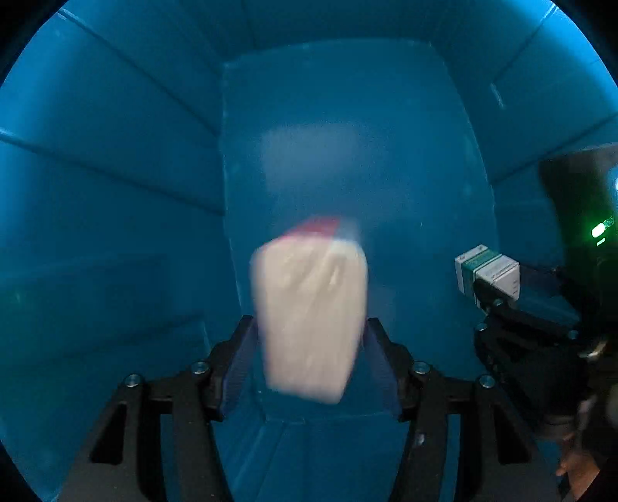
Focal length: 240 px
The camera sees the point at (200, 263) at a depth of eighteen centimetres.
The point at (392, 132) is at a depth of nineteen centimetres.
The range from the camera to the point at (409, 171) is nineteen centimetres.
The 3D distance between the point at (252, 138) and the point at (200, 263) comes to thirteen centimetres.
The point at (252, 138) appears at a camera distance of twenty-one centimetres.
